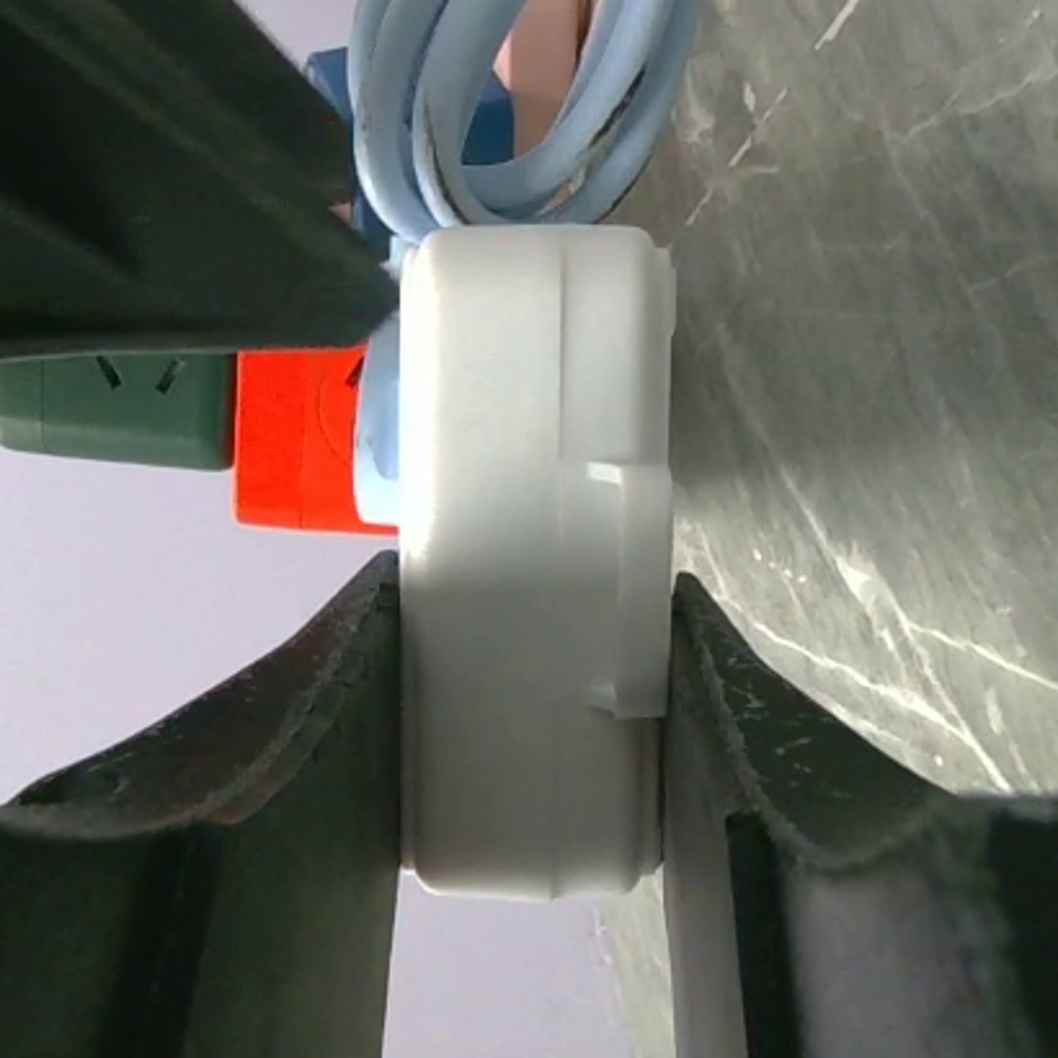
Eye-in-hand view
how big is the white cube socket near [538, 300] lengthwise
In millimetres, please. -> 74 millimetres
